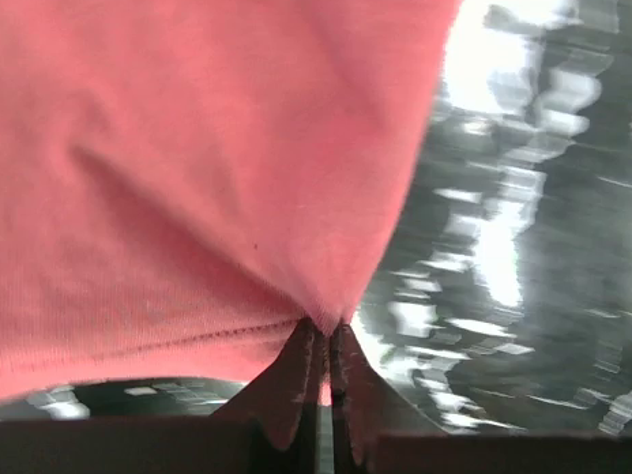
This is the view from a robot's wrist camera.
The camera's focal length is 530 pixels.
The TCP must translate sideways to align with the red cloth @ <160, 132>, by thirty-six millimetres to the left.
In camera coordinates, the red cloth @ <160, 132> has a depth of one hundred twelve millimetres.
